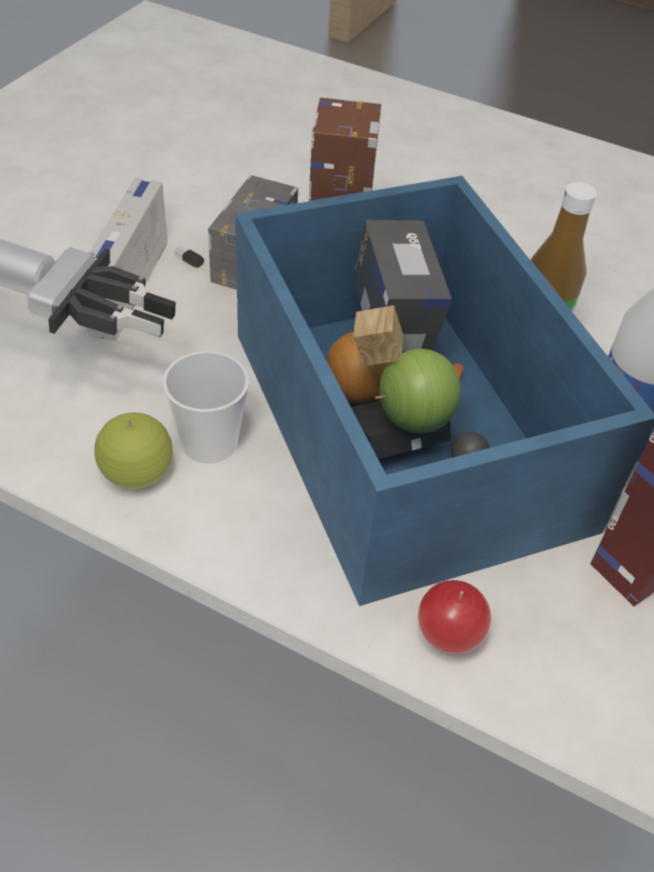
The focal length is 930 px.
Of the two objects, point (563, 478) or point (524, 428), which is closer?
point (563, 478)

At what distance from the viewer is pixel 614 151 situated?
1399 millimetres

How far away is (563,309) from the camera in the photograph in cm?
88.2

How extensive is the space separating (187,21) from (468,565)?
46.05 inches

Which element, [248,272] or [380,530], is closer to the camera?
[380,530]

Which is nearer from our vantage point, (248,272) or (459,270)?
(248,272)

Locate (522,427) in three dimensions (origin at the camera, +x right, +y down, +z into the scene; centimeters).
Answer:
(21.0, -1.0, 99.9)

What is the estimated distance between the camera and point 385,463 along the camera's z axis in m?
0.962

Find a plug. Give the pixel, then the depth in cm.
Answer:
(190, 256), 115.4 cm

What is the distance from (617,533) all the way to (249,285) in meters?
0.441

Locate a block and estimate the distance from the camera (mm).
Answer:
[378, 335], 863 mm

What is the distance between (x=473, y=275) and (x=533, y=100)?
1941 millimetres

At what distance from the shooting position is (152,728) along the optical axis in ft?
4.601

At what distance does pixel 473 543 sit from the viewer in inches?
33.13

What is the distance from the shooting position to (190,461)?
95.3cm

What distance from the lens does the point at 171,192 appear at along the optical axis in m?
1.264

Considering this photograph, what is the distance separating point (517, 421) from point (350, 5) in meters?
2.223

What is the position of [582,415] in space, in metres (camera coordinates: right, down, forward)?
(0.242, -0.020, 0.882)

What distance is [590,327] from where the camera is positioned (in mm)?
1127
